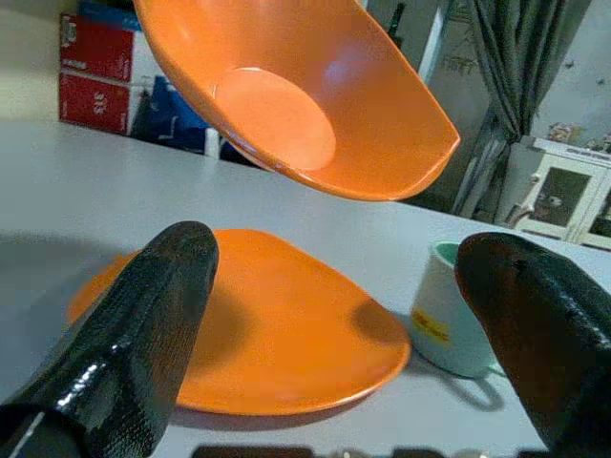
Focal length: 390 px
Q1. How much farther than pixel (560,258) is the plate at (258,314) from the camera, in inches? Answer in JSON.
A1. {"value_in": 8}

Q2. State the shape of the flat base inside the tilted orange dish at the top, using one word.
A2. Round

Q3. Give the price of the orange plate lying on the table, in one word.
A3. Unknown

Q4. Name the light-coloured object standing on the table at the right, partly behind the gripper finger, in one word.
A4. Cup

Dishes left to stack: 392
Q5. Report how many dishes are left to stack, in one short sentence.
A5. There are 392 dishes left to stack.

